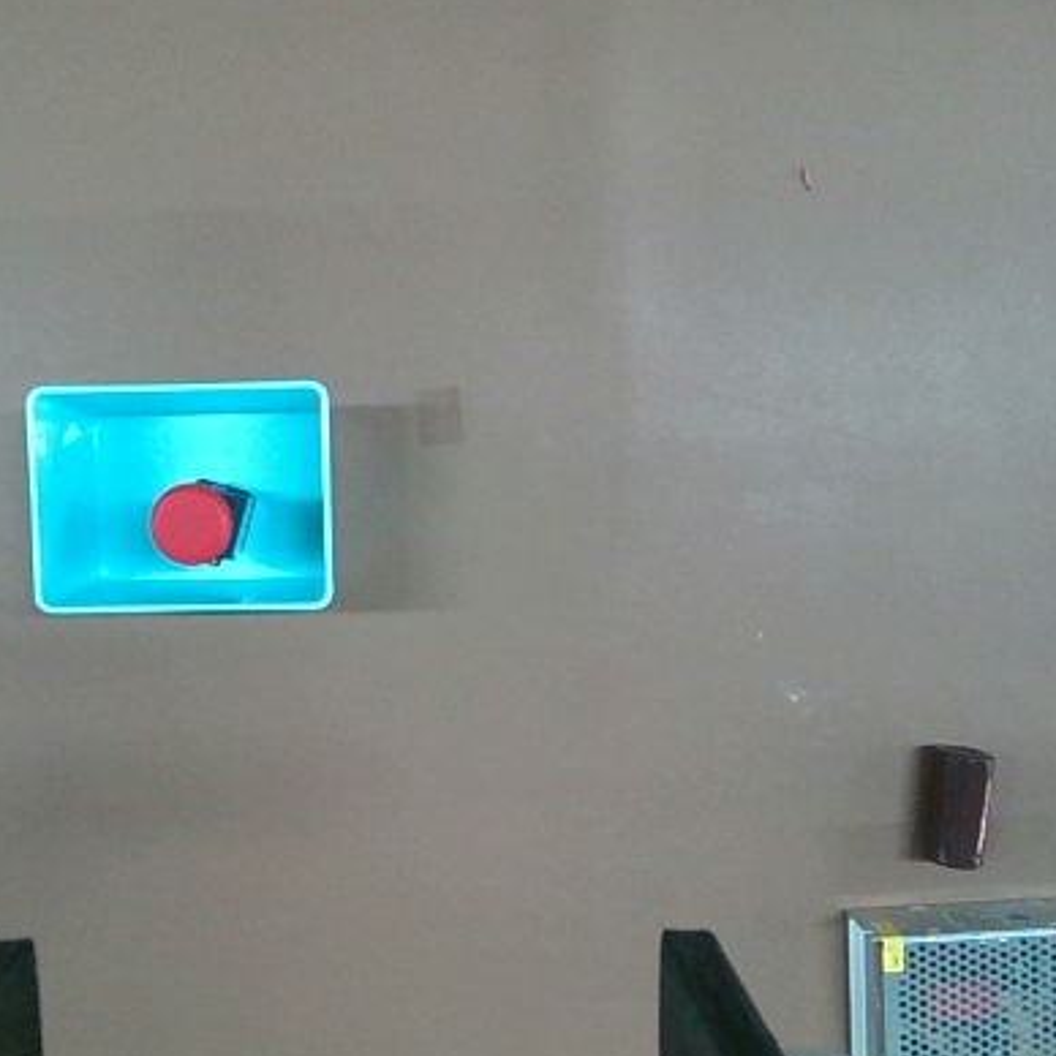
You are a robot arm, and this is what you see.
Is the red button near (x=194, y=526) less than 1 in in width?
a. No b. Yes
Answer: a.
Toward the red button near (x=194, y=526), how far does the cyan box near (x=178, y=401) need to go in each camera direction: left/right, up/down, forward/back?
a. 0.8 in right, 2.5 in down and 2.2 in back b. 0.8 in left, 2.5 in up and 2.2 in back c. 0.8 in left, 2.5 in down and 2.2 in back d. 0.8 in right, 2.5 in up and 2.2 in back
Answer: a.
